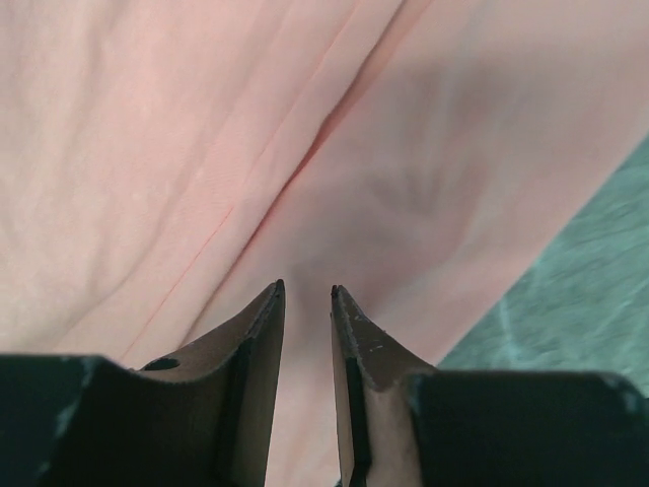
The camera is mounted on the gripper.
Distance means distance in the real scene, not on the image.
Operator: Point (626, 169) and point (299, 134): distance?
Robot: 14.6 centimeters
Operator: What's the distance to point (245, 109) from the camera position?
Robot: 14.4 centimeters
Operator: Point (245, 109) is how far from point (225, 231)?
Robot: 4.8 centimeters
Operator: Give me the depth of point (299, 134).
Robot: 15.0 centimeters
Operator: Is point (509, 227) further back in the scene than point (110, 19)? Reply YES or NO.
Robot: YES
Operator: please estimate depth for point (225, 231)
Robot: 16.0 centimeters
Operator: Looking at this photo, what's the depth of point (626, 169)?
Robot: 17.5 centimeters
